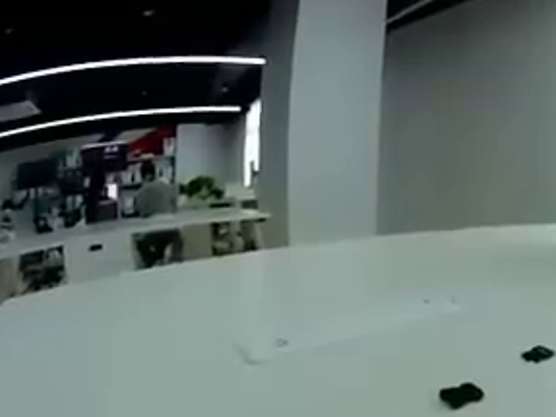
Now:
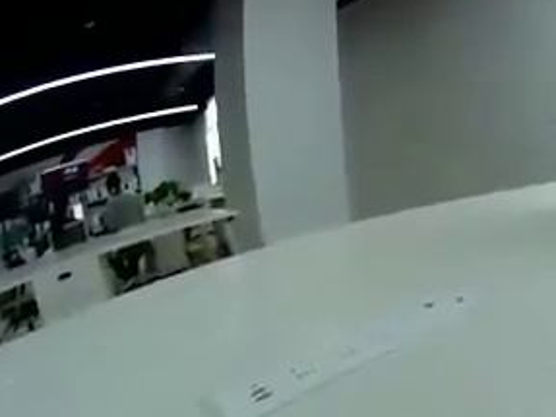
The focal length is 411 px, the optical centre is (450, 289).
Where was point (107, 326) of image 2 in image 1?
[145, 288]
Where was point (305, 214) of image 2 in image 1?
[332, 225]
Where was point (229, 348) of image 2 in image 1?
[256, 314]
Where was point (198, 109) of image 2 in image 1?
[241, 111]
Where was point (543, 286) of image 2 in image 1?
[526, 300]
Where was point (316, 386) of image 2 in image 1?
[324, 346]
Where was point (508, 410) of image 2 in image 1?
[468, 376]
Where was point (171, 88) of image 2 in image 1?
[216, 86]
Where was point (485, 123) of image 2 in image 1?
[514, 159]
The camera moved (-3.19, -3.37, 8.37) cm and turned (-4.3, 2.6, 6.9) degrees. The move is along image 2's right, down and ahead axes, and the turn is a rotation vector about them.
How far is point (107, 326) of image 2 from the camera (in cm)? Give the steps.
Match in image 1: (145, 288)
Lens distortion: too large to triangulate
Depth ≈ 45.2 cm
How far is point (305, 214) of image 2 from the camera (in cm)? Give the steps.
Match in image 1: (332, 225)
Lens distortion: too large to triangulate
Depth ≈ 233.8 cm
